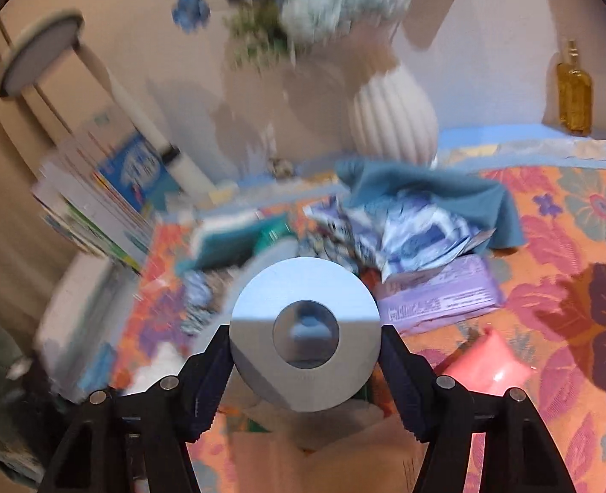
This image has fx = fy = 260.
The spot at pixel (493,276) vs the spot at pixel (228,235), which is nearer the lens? the spot at pixel (493,276)
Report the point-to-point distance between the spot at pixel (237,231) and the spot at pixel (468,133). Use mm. 300 millimeters
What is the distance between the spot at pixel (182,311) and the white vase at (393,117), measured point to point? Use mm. 303 millimeters
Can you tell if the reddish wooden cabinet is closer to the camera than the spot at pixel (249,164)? not visible
